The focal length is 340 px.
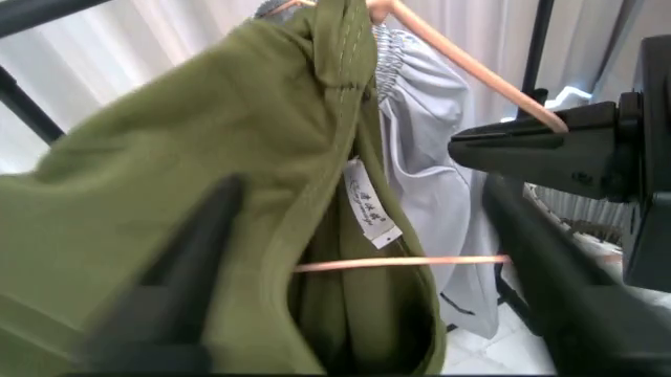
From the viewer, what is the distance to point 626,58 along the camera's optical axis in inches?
53.91

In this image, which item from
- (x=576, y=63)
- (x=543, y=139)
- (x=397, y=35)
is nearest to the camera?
(x=543, y=139)

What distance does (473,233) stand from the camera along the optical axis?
1.758 ft

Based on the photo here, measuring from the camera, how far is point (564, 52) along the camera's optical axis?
147.4 cm

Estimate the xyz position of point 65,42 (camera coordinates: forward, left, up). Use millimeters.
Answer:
(831, 663, 368)

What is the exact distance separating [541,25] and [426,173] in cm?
35.9

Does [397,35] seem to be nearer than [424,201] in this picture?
Yes

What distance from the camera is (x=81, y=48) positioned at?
0.851 metres

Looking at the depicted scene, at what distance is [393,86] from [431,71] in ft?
0.144

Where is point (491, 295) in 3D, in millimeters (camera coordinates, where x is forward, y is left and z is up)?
(667, -310, -207)

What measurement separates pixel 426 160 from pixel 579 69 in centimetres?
162.3

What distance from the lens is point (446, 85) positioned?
1.207 feet

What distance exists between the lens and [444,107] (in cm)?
38.7

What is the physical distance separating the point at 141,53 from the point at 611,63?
1788 mm

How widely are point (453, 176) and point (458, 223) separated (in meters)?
0.097

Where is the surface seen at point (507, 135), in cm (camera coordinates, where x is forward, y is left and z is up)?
(17.3, -8.9, 2.8)

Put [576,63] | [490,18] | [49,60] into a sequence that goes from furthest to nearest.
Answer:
[576,63] > [490,18] > [49,60]

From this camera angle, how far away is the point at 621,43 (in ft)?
4.492

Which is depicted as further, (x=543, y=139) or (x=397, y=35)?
(x=397, y=35)

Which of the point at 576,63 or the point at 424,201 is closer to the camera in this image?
the point at 424,201

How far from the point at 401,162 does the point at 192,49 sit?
80.7 cm

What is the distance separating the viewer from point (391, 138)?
1.360 feet

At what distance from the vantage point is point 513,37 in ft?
4.311
